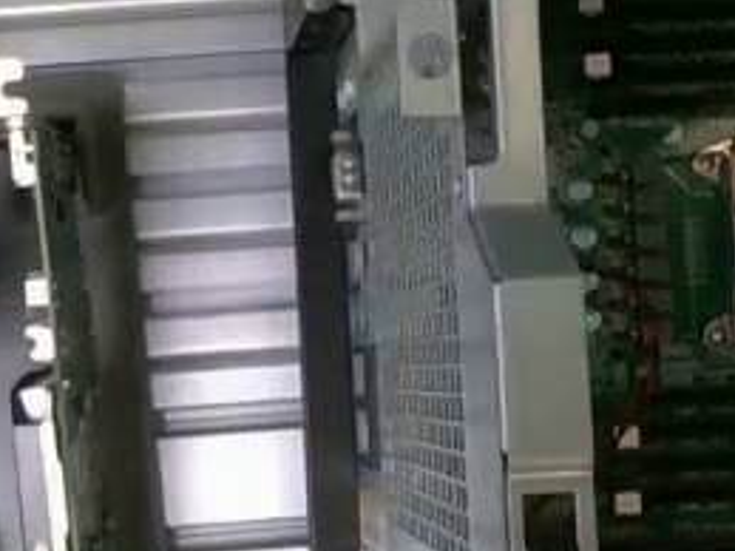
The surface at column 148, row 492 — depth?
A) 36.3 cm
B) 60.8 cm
A)

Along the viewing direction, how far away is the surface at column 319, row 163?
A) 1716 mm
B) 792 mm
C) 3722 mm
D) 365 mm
D)

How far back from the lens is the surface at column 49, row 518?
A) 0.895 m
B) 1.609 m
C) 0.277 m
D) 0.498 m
C)

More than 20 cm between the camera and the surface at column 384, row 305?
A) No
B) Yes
B)

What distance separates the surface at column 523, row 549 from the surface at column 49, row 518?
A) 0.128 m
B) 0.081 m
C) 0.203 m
A)

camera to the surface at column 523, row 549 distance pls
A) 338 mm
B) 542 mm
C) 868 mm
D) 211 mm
D)

